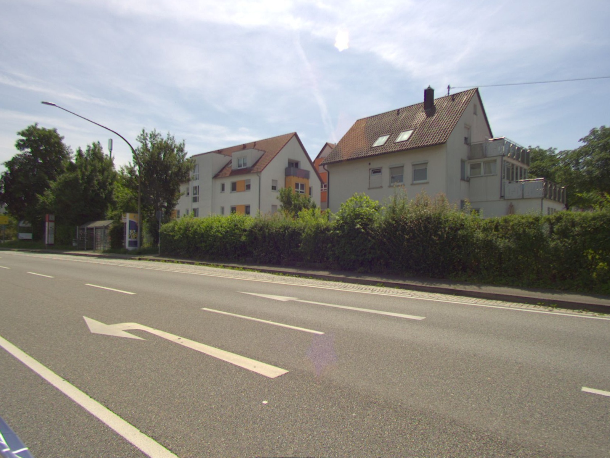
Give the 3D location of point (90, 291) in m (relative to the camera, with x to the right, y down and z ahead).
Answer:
(-5.62, 1.59, 9.77)

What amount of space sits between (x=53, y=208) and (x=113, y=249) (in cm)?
1284

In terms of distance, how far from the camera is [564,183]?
38.0m

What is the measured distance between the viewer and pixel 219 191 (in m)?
46.1

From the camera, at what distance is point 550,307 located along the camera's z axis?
7684mm

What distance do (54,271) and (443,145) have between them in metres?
23.2

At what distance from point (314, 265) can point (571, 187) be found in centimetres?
3396

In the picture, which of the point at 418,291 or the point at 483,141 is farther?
the point at 483,141

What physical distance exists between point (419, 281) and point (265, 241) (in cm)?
840

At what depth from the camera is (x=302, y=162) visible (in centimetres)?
4703

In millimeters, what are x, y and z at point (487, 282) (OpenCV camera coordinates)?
(4681, 1329, 9936)

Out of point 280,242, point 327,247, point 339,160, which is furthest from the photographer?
point 339,160

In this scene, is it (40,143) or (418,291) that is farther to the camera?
(40,143)

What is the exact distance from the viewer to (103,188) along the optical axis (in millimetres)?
37455

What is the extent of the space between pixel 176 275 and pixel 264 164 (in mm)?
29467

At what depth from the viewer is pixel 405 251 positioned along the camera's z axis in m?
11.7

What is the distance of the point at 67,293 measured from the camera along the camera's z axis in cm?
928

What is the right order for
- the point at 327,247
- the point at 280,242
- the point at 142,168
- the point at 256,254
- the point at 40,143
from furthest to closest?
the point at 40,143 → the point at 142,168 → the point at 256,254 → the point at 280,242 → the point at 327,247

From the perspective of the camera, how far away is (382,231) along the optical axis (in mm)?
12379

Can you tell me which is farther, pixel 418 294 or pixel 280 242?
pixel 280 242

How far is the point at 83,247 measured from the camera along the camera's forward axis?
36.7 meters

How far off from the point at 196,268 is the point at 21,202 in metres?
40.1

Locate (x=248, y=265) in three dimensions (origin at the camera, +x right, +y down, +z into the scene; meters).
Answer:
(-2.60, 1.62, 17.26)
